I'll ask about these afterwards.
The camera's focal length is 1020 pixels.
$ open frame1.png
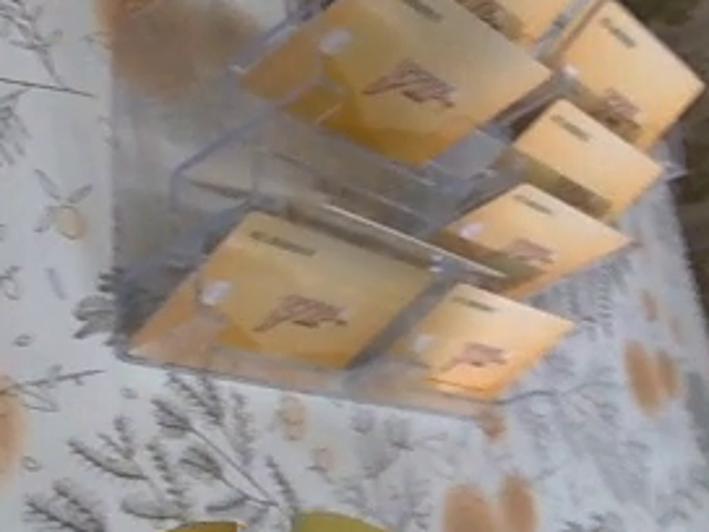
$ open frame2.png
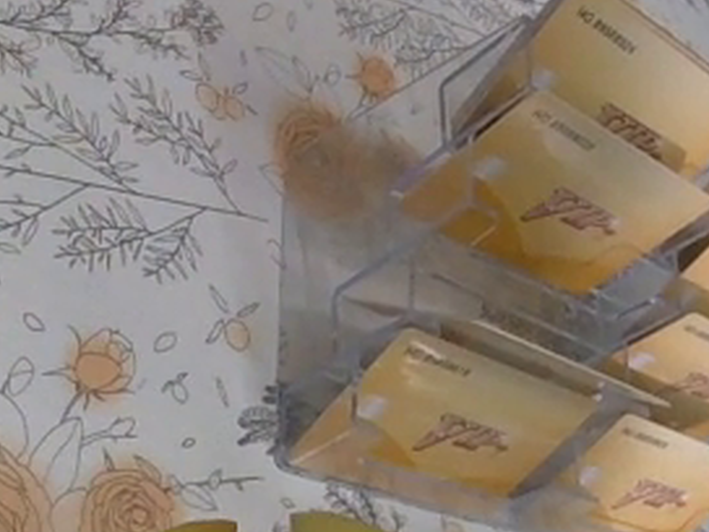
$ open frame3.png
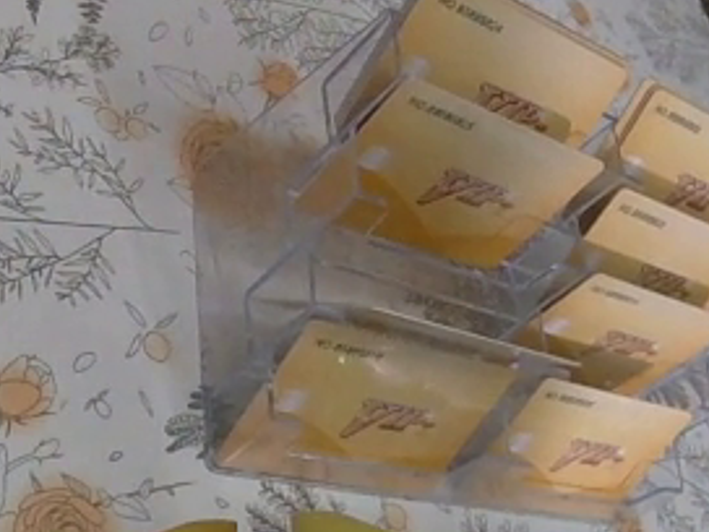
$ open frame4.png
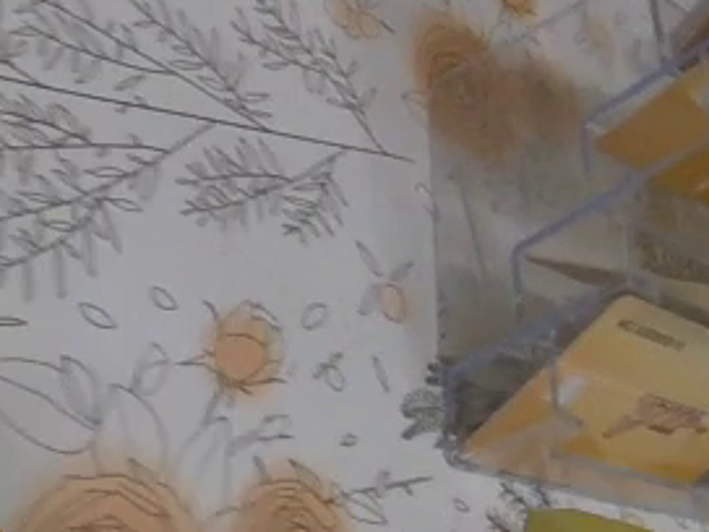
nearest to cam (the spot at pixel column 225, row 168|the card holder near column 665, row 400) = the spot at pixel column 225, row 168
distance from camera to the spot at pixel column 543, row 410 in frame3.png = 34.9 centimeters
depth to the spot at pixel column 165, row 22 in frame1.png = 32.1 centimeters
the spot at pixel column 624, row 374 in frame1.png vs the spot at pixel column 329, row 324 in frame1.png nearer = the spot at pixel column 329, row 324 in frame1.png
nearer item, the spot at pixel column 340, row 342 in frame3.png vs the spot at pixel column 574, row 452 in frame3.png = the spot at pixel column 340, row 342 in frame3.png
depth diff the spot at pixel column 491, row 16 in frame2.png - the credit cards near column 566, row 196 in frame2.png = 16.4 centimeters
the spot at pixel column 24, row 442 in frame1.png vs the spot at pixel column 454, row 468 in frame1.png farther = the spot at pixel column 454, row 468 in frame1.png
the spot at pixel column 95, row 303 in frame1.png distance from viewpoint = 26.9 centimeters
